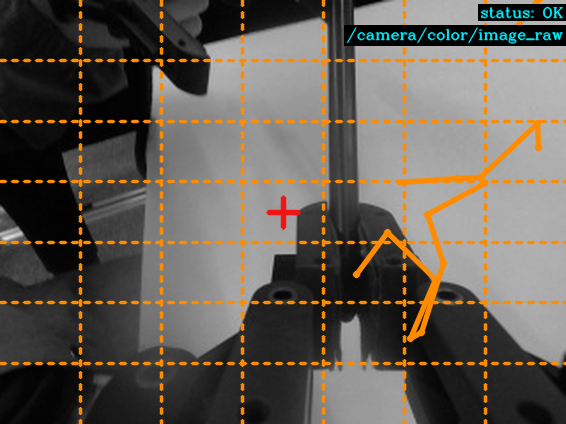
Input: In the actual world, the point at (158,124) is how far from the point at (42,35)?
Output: It's about 4.4 in.
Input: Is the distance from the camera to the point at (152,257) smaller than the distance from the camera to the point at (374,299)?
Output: Nope.
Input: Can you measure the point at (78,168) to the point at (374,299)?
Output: About 71.1 in apart.
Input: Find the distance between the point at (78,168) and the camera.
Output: About 65.0 in from the camera.
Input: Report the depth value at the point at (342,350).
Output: Maybe 7.0 in.
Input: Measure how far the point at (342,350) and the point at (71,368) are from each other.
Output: About 7.5 in, straight-line.
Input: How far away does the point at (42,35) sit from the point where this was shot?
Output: Maybe 10.7 in.
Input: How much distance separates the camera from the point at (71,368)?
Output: It's 10.3 in away.
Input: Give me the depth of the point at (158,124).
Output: I'd say 14.4 in.
